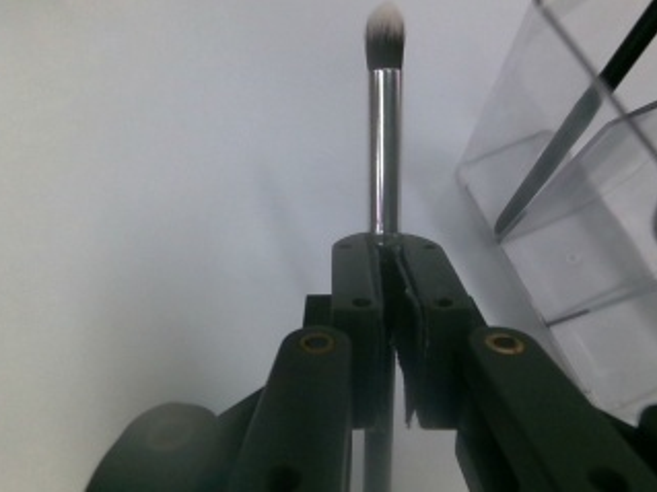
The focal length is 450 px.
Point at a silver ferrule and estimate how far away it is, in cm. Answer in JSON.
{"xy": [384, 85], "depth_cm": 7.8}
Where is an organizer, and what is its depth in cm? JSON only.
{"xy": [643, 248], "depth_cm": 18.7}
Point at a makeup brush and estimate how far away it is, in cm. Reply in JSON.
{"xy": [384, 27], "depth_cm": 7.6}
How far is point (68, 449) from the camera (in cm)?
17.9
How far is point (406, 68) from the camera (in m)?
0.23
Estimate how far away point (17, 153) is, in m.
0.22
